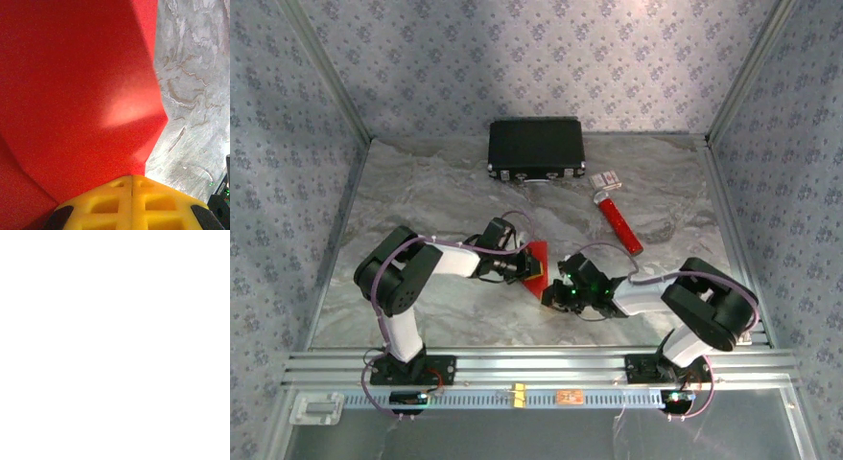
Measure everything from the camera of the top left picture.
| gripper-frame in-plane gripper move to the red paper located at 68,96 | left 1.9 cm, up 5.3 cm |
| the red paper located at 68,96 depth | 5.6 cm |
